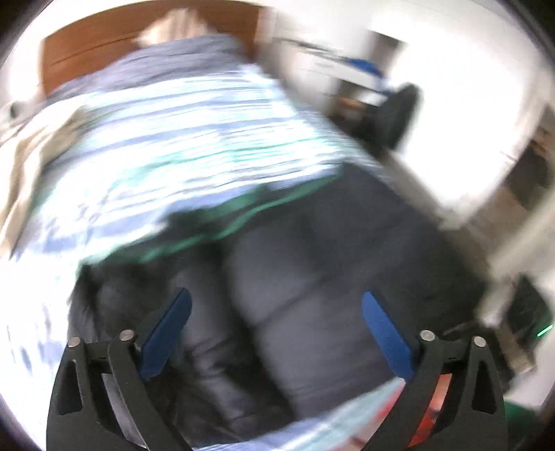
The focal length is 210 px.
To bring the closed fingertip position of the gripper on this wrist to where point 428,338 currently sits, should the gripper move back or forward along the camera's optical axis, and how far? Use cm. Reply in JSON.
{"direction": "back", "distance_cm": 7.1}

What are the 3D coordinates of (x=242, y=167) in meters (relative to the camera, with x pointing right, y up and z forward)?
(-0.080, 0.158, 0.514)

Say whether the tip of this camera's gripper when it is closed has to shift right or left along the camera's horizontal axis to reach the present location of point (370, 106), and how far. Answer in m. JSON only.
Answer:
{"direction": "right", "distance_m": 0.811}

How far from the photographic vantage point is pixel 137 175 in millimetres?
415

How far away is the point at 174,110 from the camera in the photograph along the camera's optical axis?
64.1cm

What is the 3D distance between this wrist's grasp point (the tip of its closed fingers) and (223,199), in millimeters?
340

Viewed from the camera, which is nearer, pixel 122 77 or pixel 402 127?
pixel 122 77

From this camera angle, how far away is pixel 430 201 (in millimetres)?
1686

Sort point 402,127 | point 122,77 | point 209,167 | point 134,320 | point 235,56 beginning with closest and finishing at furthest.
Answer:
point 134,320, point 209,167, point 122,77, point 235,56, point 402,127

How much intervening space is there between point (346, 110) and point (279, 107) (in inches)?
50.20

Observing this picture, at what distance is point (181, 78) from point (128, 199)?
0.879 meters

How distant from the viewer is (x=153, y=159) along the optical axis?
0.459 meters

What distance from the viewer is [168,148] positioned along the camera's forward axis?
0.498 meters

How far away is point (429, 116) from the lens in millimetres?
1408

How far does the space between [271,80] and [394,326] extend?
128.4cm

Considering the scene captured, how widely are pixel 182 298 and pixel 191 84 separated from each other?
109.5 cm

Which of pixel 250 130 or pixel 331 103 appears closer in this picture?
pixel 250 130

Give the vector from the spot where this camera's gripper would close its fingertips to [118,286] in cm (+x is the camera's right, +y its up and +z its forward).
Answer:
(-22.5, -4.5, 10.8)

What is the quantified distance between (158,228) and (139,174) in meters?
0.176

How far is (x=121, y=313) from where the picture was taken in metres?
0.218

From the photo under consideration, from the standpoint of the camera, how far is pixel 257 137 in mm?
613

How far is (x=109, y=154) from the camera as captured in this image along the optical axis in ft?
1.421

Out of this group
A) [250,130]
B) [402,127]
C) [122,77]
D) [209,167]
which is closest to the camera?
[209,167]

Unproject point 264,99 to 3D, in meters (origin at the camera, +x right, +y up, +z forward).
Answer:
(-0.050, 0.595, 0.837)

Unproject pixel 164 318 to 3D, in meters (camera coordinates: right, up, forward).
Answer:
(-0.048, -0.038, 0.078)

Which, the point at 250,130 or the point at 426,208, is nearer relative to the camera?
the point at 250,130

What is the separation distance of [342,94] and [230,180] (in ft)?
6.283
